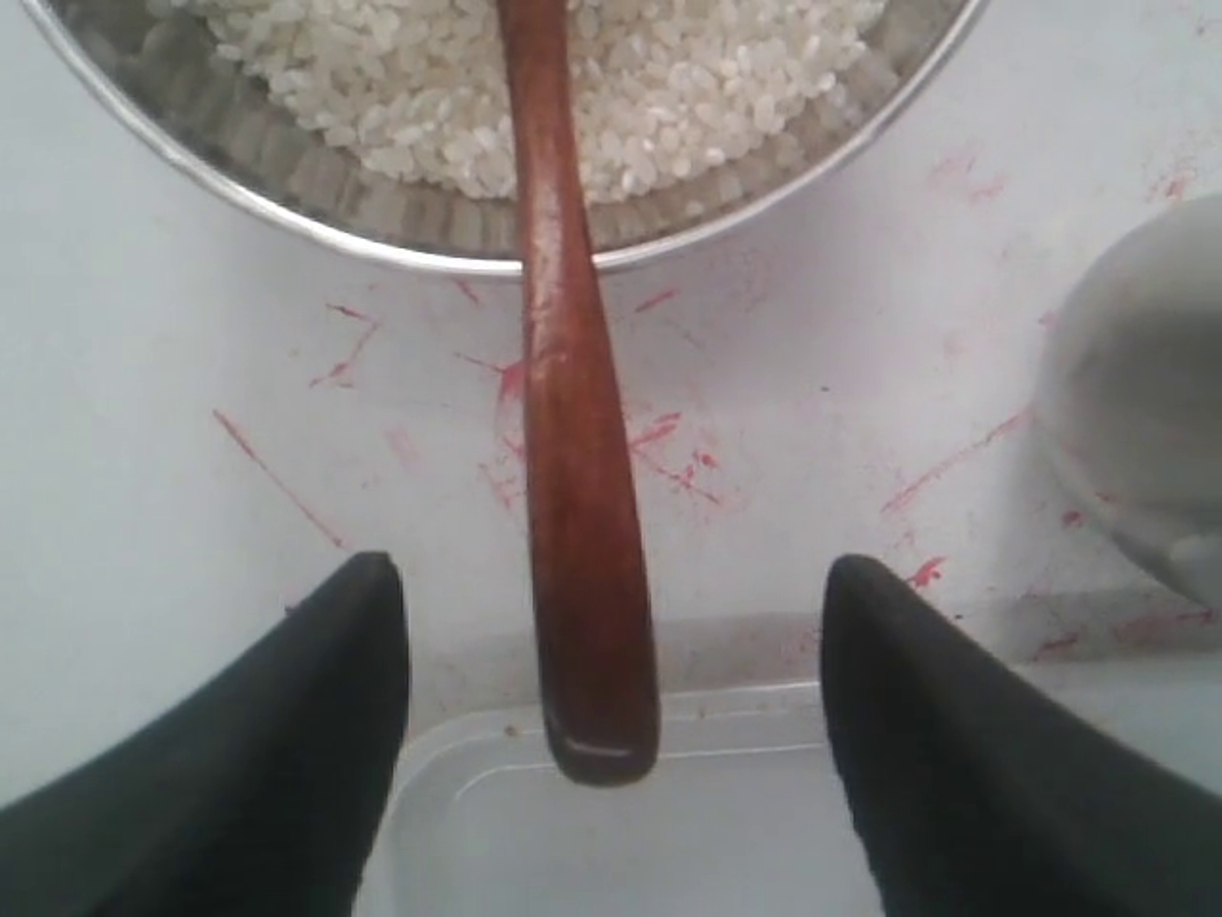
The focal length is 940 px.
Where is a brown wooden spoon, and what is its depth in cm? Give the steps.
Position in the image: (575, 440)
Endpoints: (523, 395), (617, 388)
Size in the image = √((617 - 523)² + (395 - 388)²) = 94 px
True size ≈ 1.2 cm
Depth = focal length · true size / size in the image = 940 · 1.2 / 94 = 12.0 cm
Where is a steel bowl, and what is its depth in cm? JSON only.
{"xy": [231, 144], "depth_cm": 12.9}
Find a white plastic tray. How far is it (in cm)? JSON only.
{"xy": [575, 841], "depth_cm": 21.0}
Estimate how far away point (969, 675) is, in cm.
8.8
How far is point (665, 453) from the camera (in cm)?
19.9
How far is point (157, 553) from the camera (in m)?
0.198
